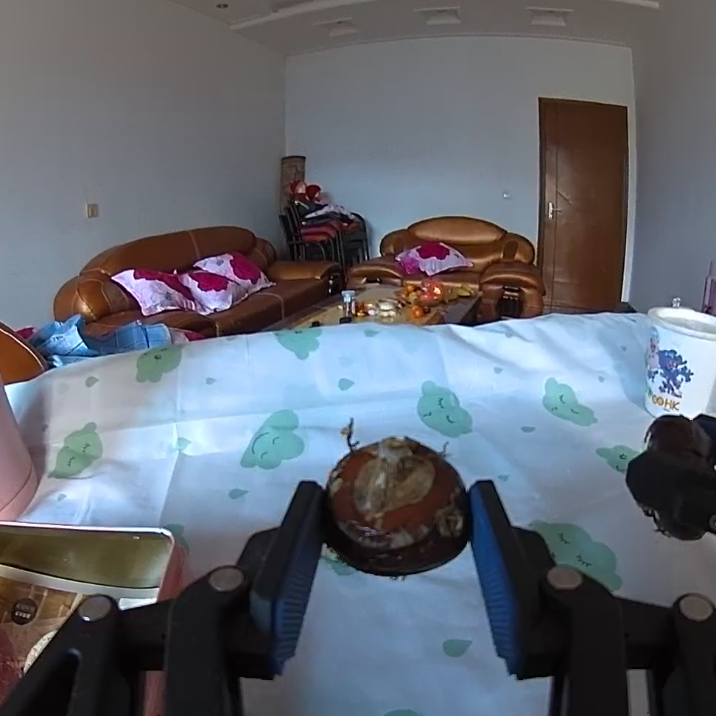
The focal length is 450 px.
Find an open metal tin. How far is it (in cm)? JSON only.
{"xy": [62, 543], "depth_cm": 17.4}
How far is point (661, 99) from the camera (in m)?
2.63
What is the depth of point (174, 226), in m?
2.97
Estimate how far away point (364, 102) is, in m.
3.91
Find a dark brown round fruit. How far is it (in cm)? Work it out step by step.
Position in the image: (398, 513)
Endpoints: (326, 510), (467, 503)
Span in the image = √((467 − 326)² + (510 − 503)²) = 141 px
Real span ≈ 3.6 cm
Depth = focal length × real span ÷ span in the image = 450 × 3.6 ÷ 141 = 11.5 cm
